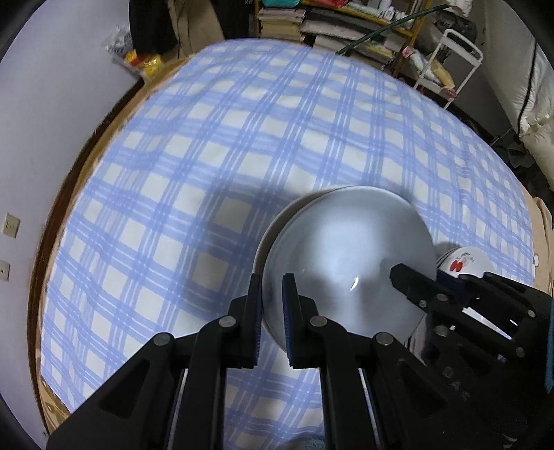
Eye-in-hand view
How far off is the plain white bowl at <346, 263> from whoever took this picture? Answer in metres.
0.147m.

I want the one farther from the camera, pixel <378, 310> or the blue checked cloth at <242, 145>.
The blue checked cloth at <242, 145>.

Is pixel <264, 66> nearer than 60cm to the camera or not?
Yes.

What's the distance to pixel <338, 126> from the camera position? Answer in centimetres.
24.0cm.

